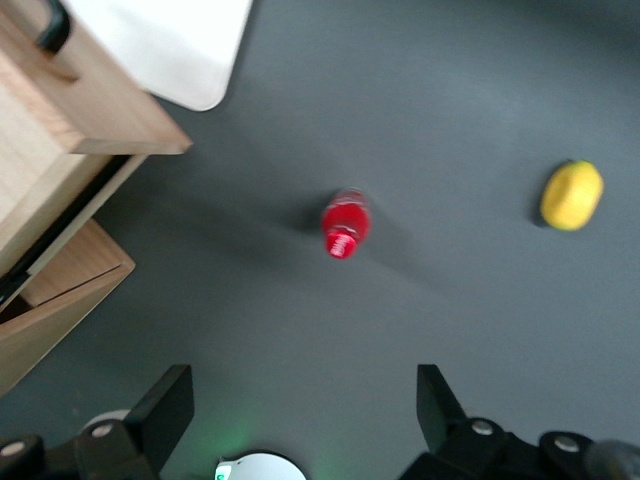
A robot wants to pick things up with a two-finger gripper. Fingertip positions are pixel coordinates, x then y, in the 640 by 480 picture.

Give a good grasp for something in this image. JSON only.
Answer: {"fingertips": [[304, 239], [381, 222]]}

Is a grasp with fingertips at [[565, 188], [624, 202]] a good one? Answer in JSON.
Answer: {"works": false, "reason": "finger_hits_object"}

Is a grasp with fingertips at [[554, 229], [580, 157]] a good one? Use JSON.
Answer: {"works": true}

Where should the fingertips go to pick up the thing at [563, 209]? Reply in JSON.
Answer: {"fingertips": [[537, 189], [599, 202]]}

